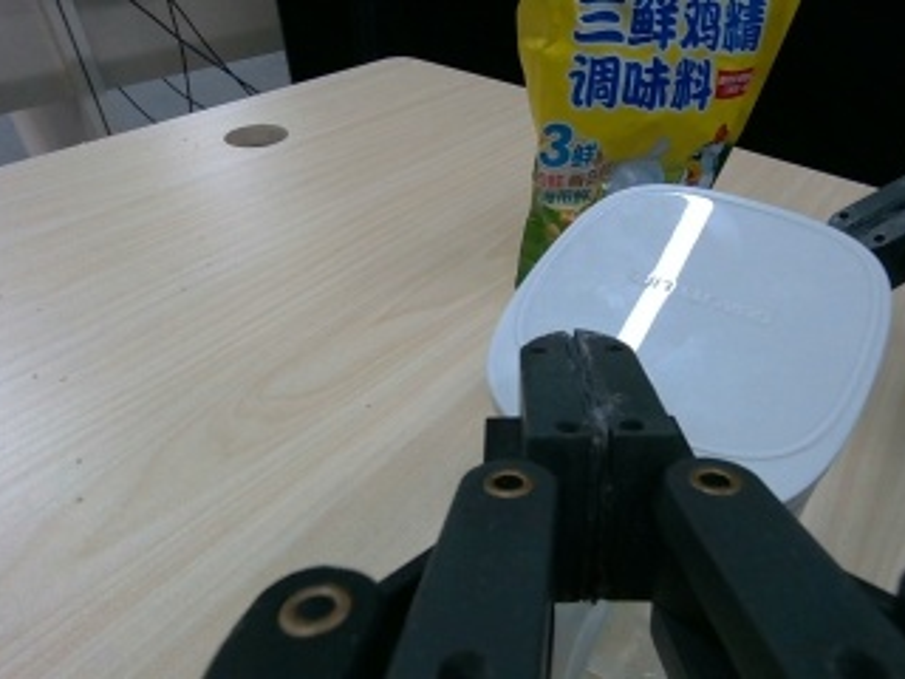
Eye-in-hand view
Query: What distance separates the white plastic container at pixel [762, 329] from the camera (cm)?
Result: 14.3
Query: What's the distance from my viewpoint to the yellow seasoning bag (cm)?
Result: 26.6
